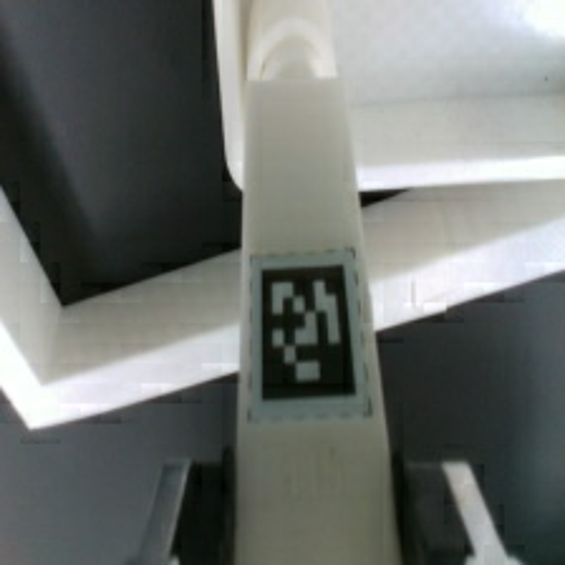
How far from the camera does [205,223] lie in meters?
0.20

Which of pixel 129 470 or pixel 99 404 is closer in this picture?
pixel 99 404

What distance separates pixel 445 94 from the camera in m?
0.18

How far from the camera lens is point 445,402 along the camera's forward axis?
0.28 meters

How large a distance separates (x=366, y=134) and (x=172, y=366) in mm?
114

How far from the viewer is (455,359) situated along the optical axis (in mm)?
259

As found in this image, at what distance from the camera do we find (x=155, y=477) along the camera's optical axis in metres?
0.30

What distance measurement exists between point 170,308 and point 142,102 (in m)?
0.06

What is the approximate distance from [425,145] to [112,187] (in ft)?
0.48

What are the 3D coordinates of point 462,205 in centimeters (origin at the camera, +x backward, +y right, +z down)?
(-18.2, 8.0, -1.9)

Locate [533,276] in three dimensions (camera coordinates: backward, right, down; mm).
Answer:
(-187, 116, 0)

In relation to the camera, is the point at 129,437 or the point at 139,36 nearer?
the point at 139,36

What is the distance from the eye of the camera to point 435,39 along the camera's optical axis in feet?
0.55

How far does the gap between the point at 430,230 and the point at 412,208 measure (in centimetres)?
1.1

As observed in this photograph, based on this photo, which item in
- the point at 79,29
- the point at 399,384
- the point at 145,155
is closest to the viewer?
the point at 79,29

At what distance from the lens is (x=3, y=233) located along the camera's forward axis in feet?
0.62

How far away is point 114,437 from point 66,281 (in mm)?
88

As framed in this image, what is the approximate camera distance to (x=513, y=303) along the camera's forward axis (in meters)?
0.24

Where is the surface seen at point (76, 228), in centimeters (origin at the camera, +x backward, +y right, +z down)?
(-20.3, -10.6, -1.4)

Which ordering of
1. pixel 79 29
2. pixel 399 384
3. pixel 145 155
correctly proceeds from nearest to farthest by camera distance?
pixel 79 29
pixel 145 155
pixel 399 384

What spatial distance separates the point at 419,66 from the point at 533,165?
0.06m

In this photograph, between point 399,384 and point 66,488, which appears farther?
point 66,488

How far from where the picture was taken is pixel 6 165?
186mm
